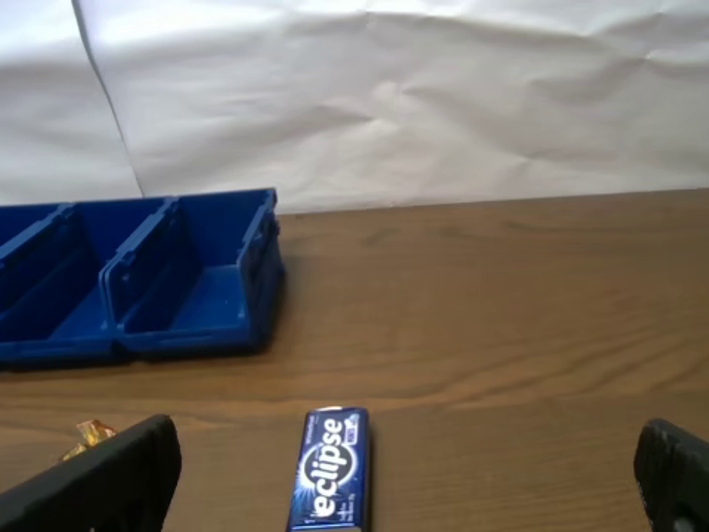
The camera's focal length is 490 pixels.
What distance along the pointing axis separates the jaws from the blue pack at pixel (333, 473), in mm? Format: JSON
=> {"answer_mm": 101}
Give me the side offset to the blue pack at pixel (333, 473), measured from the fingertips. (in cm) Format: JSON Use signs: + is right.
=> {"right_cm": -4.3}
